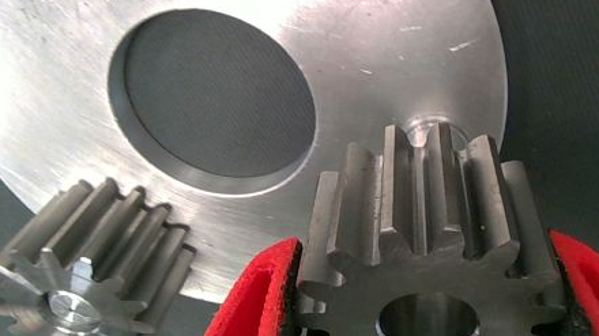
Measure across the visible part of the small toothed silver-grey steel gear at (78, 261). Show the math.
True size: about 3.8 cm
Endpoints: (25, 226), (162, 318)
Size in the image = sqrt((162 - 25)^2 + (318 - 226)^2) = 165 px
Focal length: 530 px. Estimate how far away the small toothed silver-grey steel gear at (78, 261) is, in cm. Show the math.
Distance = focal length * true size / size in the image = 530 * 3.8 / 165 = 12.2 cm
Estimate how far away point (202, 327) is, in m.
0.174
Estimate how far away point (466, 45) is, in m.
0.110
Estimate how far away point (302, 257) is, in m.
0.081
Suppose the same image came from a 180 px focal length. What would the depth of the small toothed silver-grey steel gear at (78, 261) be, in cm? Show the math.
Distance = focal length * true size / size in the image = 180 * 3.8 / 165 = 4.1 cm
